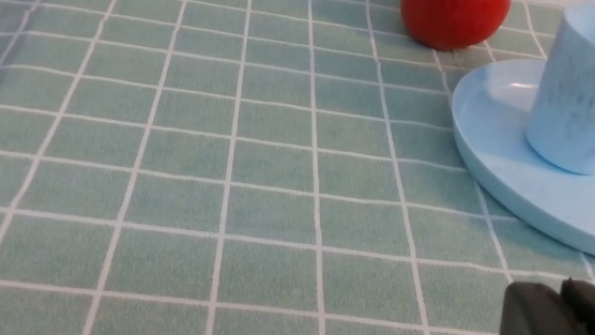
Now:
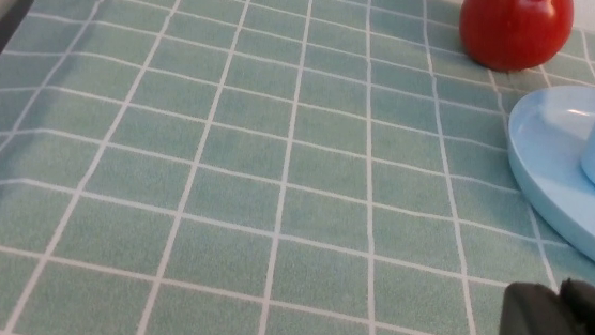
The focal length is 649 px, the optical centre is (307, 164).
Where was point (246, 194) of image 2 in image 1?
[189, 196]
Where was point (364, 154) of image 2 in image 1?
[309, 146]
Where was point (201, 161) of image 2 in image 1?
[141, 167]
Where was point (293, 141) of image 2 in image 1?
[237, 139]
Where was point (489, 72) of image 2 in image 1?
[433, 52]
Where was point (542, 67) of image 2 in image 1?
[486, 43]
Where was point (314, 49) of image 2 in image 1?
[255, 43]
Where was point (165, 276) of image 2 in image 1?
[106, 289]
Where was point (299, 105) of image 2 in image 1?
[241, 101]
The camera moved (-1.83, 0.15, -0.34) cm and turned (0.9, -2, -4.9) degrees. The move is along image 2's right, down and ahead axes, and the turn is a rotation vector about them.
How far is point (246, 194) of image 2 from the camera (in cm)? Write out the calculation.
Match in image 1: (189, 196)
Lens distortion: small
Without the rotation = (189, 196) rotated by (-0.9, 2, 4.9) degrees = (209, 197)
Parallax in x = 209 - 246 = -37 px
Pixels from centre = 209 - 307 = -98 px
Depth = (focal length * move right - pixels from centre * move ahead) / parallax = (649 * (-1.83) - (-98) * (-0.34)) / (-37) = (-1187.67 - 33.32) / (-37) = -1220.99 / (-37) = 33.0 cm
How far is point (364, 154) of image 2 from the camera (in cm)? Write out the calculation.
Match in image 1: (309, 146)
Lens distortion: small
Without the rotation = (309, 146) rotated by (-0.9, 2, 4.9) degrees = (333, 157)
Parallax in x = 333 - 364 = -31 px
Pixels from centre = 333 - 307 = 26 px
Depth = (focal length * move right - pixels from centre * move ahead) / parallax = (649 * (-1.83) - 26 * (-0.34)) / (-31) = (-1187.67 - (-8.84)) / (-31) = -1178.83 / (-31) = 38.0 cm
